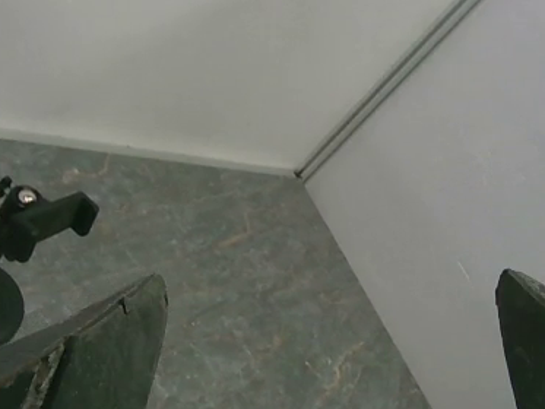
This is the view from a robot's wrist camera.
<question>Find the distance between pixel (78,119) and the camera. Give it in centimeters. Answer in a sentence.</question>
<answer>Seen from the camera, pixel (78,119) lies at a depth of 83.7 cm.</answer>
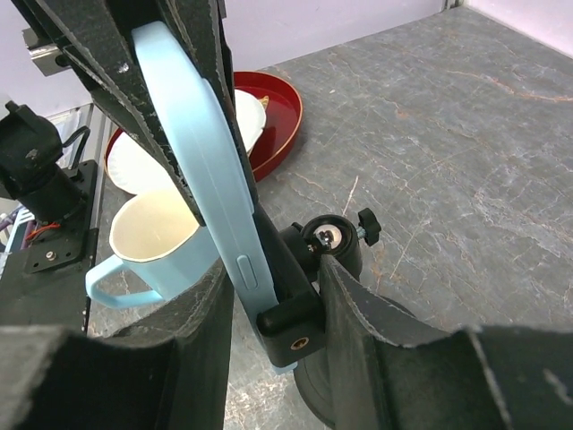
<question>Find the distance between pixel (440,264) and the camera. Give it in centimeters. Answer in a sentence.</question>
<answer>Seen from the camera, pixel (440,264) lies at a depth of 33.3 cm.</answer>
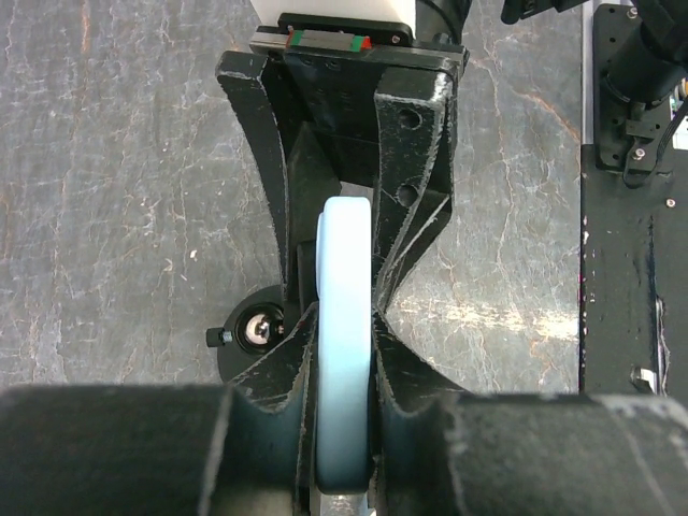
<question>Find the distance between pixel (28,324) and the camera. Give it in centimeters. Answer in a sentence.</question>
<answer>Seen from the camera, pixel (28,324) lies at a depth of 37.2 cm.</answer>
